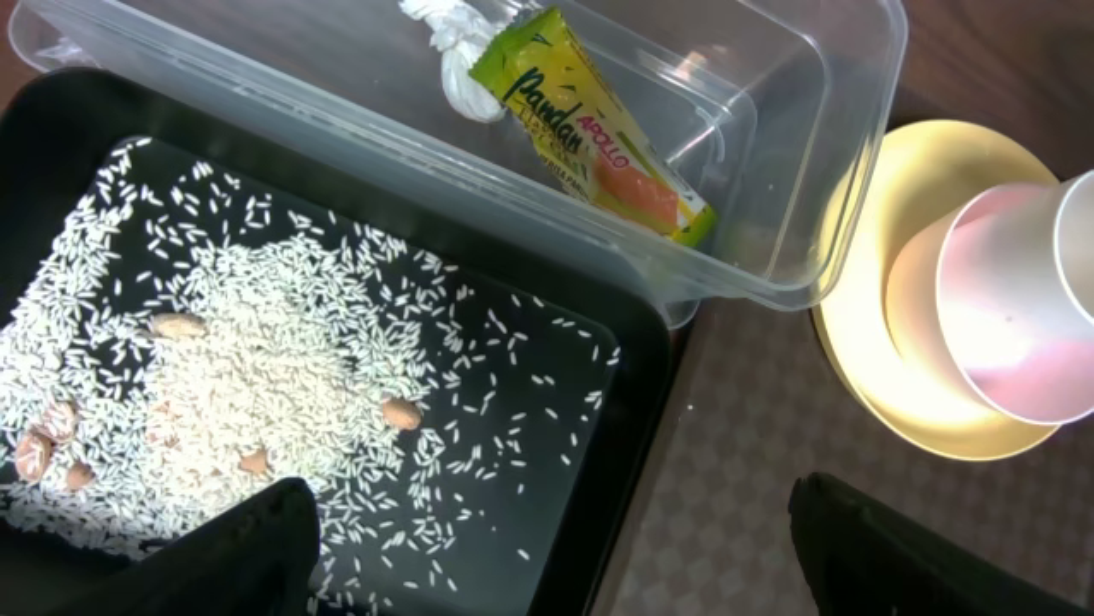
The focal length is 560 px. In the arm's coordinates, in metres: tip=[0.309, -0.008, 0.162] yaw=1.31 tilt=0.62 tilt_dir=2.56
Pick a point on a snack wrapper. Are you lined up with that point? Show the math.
Snack wrapper: pixel (534, 69)
Going straight down, the gripper lands at: (466, 423)
Gap right in the picture ≈ 0.019 m
Gap up in the picture ≈ 0.149 m
Picture right, in the arm's axes = (cos(yaw), sin(yaw)) = (cos(1.31), sin(1.31)) = (0.258, 0.966)
Picture up, in the arm's axes = (-sin(yaw), cos(yaw)) = (-0.966, 0.258)
Move = gap right × picture right + gap up × picture up = 0.019 × (0.258, 0.966) + 0.149 × (-0.966, 0.258) = (-0.139, 0.057) m
New position = tip + move = (0.309, -0.008) + (-0.139, 0.057) = (0.170, 0.049) m
Distance to move = √((-0.139)² + 0.057²) = 0.150 m
Lined up (within 0.02 m)? 0.150 ≥ 0.02, so no
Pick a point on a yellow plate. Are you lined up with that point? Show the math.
Yellow plate: pixel (944, 159)
Going straight down, the gripper lands at: (466, 423)
Gap right in the picture ≈ 0.273 m
Gap up in the picture ≈ 0.149 m
Picture right, in the arm's axes = (cos(yaw), sin(yaw)) = (cos(1.31), sin(1.31)) = (0.258, 0.966)
Picture up, in the arm's axes = (-sin(yaw), cos(yaw)) = (-0.966, 0.258)
Move = gap right × picture right + gap up × picture up = 0.273 × (0.258, 0.966) + 0.149 × (-0.966, 0.258) = (-0.073, 0.302) m
New position = tip + move = (0.309, -0.008) + (-0.073, 0.302) = (0.236, 0.294) m
Distance to move = √((-0.073)² + 0.302²) = 0.311 m
Lined up (within 0.02 m)? 0.311 ≥ 0.02, so no
